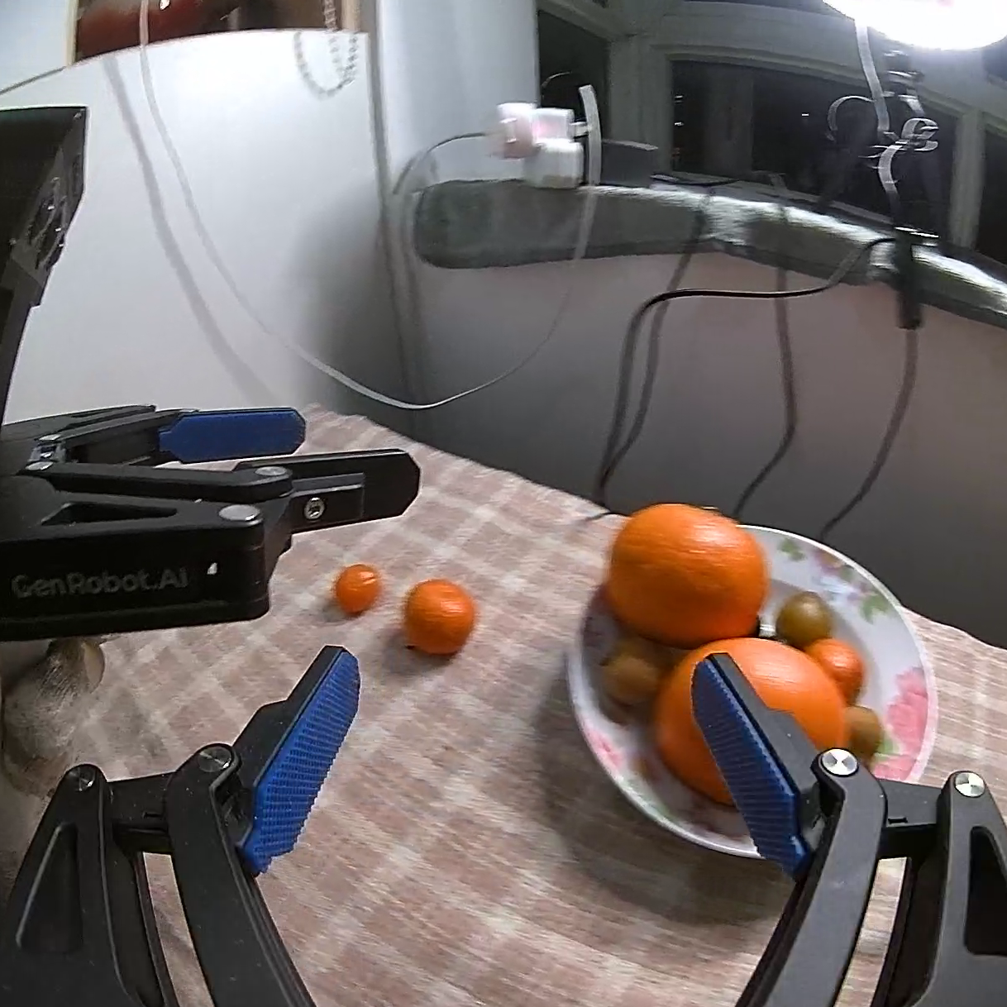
[request] Looking at this photo, what's the depth of the small orange fruit at 436,613 (cm)?
[reply] It's 23.3 cm away.
[request] For my lab report, what is the width of the small orange fruit at 436,613 (cm)?
[reply] I'd put it at 3.4 cm.
[request] What depth would a depth sensor at the camera report for the white floral plate at 873,625 (cm)?
[reply] 21.2 cm.
